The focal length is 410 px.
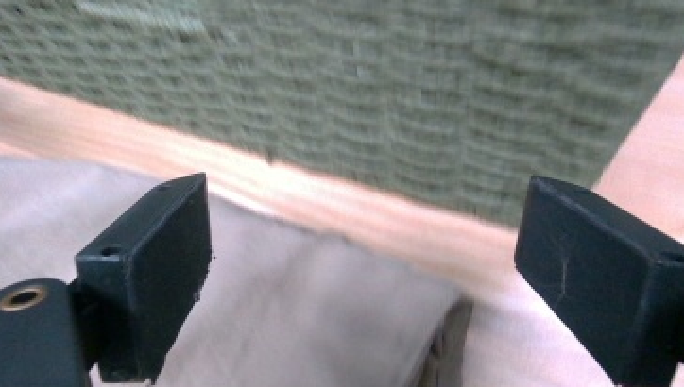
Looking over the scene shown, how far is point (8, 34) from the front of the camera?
0.228 metres

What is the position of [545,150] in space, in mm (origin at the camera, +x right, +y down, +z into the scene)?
(67, -15, 139)

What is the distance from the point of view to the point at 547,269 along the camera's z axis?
90mm

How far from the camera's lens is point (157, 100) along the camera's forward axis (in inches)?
8.41

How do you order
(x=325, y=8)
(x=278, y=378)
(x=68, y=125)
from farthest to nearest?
(x=68, y=125)
(x=278, y=378)
(x=325, y=8)

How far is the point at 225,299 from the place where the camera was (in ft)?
0.558

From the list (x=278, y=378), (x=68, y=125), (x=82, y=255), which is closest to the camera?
(x=82, y=255)

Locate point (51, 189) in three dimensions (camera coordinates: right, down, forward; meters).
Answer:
(-0.151, -0.002, 0.205)

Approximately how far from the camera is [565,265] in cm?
8.4

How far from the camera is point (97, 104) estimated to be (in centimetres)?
24.5

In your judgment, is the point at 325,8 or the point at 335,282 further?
the point at 335,282

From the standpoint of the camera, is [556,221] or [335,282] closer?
[556,221]

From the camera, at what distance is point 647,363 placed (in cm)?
7.0

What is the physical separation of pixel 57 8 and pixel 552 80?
21.9cm

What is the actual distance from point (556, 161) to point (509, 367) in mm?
73

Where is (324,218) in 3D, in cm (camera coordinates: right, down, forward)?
(-0.8, 1.1, 18.8)

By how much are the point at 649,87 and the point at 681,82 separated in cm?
14.2

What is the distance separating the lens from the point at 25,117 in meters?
0.248

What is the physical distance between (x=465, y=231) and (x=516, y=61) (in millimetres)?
79

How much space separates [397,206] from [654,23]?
0.110 metres

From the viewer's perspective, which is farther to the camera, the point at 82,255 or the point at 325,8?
the point at 325,8

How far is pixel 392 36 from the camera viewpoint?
12.8 centimetres
